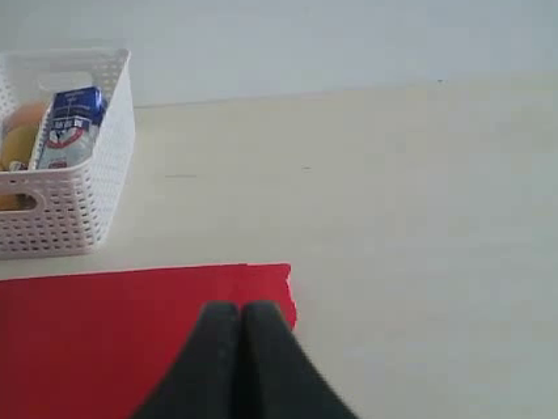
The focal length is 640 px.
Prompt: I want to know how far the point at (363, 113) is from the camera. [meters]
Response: about 0.655 m

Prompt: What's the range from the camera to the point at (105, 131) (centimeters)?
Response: about 50.1 cm

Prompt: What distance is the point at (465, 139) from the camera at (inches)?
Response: about 24.0 in

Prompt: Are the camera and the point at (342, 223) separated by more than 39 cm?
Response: yes

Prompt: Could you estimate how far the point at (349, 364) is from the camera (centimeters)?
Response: about 41.2 cm

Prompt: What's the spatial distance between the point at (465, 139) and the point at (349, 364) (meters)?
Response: about 0.286 m

